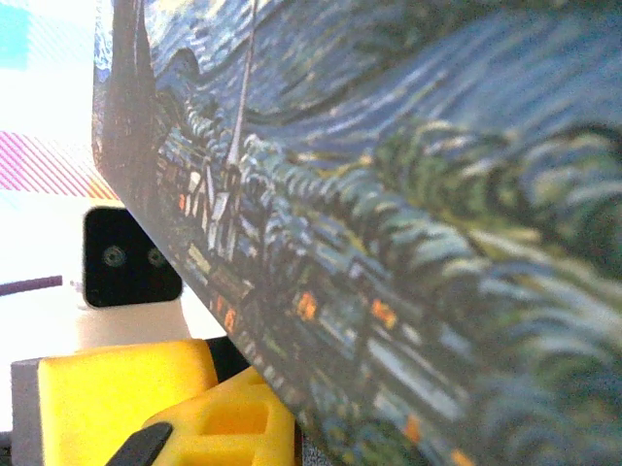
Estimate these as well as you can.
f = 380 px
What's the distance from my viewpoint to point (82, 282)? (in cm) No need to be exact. It's about 16 cm away.
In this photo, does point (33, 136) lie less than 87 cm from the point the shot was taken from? Yep.
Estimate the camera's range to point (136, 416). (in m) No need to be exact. Depth: 0.07 m.
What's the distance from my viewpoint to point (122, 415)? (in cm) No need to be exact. I'd estimate 7 cm.
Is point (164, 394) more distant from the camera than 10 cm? Nope.
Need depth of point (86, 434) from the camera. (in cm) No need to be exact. Close to 7 cm.
